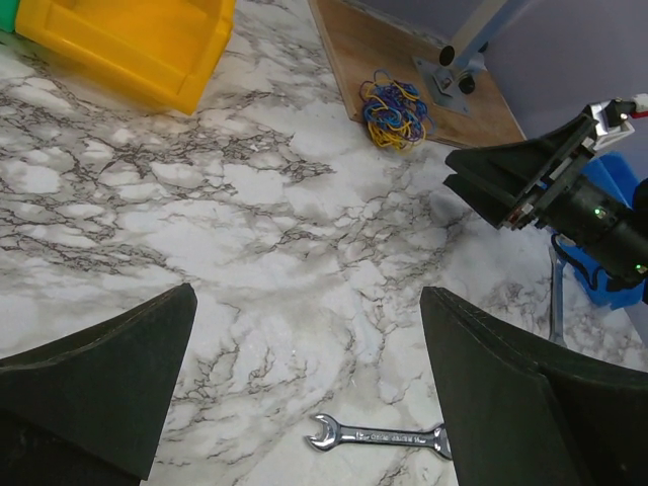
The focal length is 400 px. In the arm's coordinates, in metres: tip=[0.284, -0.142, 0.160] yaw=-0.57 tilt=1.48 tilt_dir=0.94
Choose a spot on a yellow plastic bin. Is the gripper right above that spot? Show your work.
Yellow plastic bin: at (119, 43)
Where the gripper would land: (196, 383)
Offset right in the image ≈ -0.108 m
Offset up in the image ≈ 0.207 m
Image right, in the arm's axes = (cos(yaw), sin(yaw)) = (cos(-0.57), sin(-0.57)) = (0.842, -0.540)
Image up, in the arm's axes = (-sin(yaw), cos(yaw)) = (0.540, 0.842)
Move = offset right * image right + offset up * image up = -0.108 * (0.842, -0.540) + 0.207 * (0.540, 0.842) = (0.021, 0.233) m
New position = tip + move = (0.284, -0.142) + (0.021, 0.233) = (0.305, 0.091) m
Distance to move = sqrt(0.021^2 + 0.233^2) = 0.234 m
Lined up (within 0.02 m)? 0.234 >= 0.02, so no
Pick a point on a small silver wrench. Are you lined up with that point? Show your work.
Small silver wrench: at (336, 434)
Where the gripper would land: (196, 383)
Offset right in the image ≈ 0.105 m
Offset up in the image ≈ -0.023 m
Image right, in the arm's axes = (cos(yaw), sin(yaw)) = (cos(-0.57), sin(-0.57)) = (0.842, -0.540)
Image up, in the arm's axes = (-sin(yaw), cos(yaw)) = (0.540, 0.842)
Move = offset right * image right + offset up * image up = 0.105 * (0.842, -0.540) + (-0.023) * (0.540, 0.842) = (0.076, -0.076) m
New position = tip + move = (0.284, -0.142) + (0.076, -0.076) = (0.360, -0.218) m
Distance to move = sqrt(0.076^2 + (-0.076)^2) = 0.107 m
Lined up (within 0.02 m)? 0.107 >= 0.02, so no
